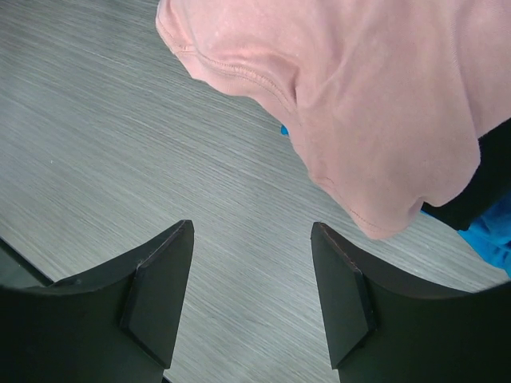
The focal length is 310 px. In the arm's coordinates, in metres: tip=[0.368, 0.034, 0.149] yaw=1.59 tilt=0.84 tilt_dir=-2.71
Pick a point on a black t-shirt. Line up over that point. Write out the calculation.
Black t-shirt: at (489, 179)
Going straight down, the gripper lands at: (316, 195)
Error right in the picture ~ 0.108 m
Error up in the picture ~ 0.023 m
Picture right, in the arm's axes = (cos(yaw), sin(yaw)) = (cos(1.59), sin(1.59)) = (-0.019, 1.000)
Picture up, in the arm's axes = (-sin(yaw), cos(yaw)) = (-1.000, -0.019)
Move = error right * picture right + error up * picture up = 0.108 * (-0.019, 1.000) + 0.023 * (-1.000, -0.019) = (-0.025, 0.108) m
Goal = tip + move = (0.368, 0.034) + (-0.025, 0.108) = (0.343, 0.142) m
Distance to move = sqrt((-0.025)**2 + 0.108**2) = 0.111 m
Lined up already (within 0.02 m)? 0.111 >= 0.02, so no
